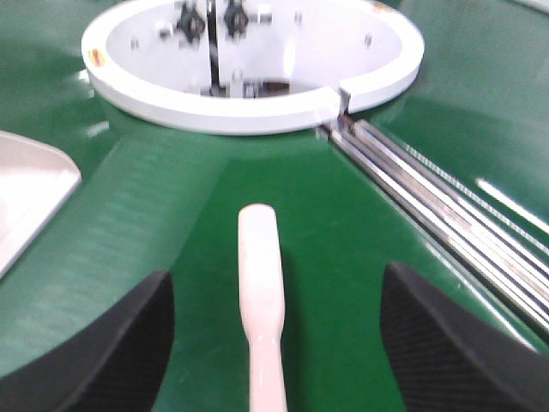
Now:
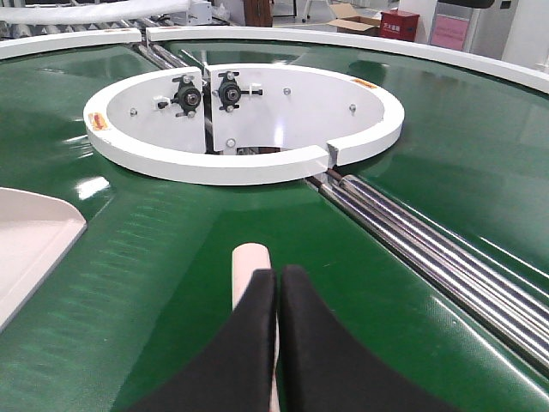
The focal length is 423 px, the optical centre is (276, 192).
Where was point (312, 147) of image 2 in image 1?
[324, 89]
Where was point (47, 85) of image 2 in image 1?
[42, 12]
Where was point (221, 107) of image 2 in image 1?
[228, 34]
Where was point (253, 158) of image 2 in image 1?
[261, 103]
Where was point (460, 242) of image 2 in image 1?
[470, 198]
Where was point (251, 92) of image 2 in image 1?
[260, 16]
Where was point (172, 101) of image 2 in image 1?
[175, 30]
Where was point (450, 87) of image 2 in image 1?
[475, 14]
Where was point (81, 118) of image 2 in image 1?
[80, 53]
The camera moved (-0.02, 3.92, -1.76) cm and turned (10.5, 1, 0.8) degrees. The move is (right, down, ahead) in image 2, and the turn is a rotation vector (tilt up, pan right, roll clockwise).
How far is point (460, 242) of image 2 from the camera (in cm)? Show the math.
In image 1: (470, 198)
Lens distortion: small
Corrected for the turn = (470, 198) rotated by (-10.5, -1, -0.8) degrees = (465, 274)
Shift in y = 274 - 242 = 32 px
Pixels from centre = 274 - 192 = 82 px
Depth = (focal length * move down - pixels from centre * move ahead) / shift = (423 * 3.92 - 82 * (-1.76)) / 32 = (1658.16 - (-144.32)) / 32 = 1802.48 / 32 = 56.3 cm
